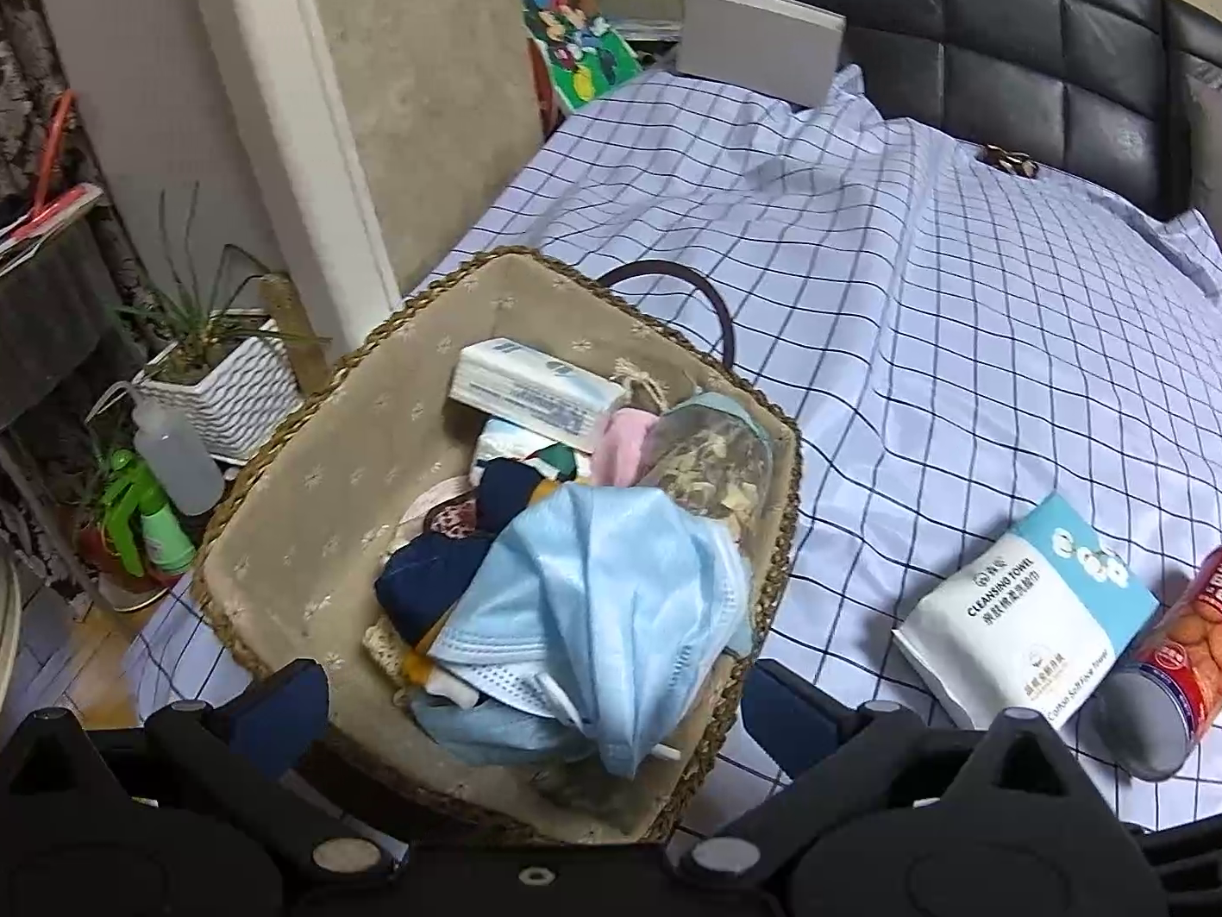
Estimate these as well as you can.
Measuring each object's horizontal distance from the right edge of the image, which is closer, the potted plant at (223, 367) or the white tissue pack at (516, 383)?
the white tissue pack
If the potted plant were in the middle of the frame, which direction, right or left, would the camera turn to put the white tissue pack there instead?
right
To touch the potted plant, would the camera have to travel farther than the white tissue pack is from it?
yes
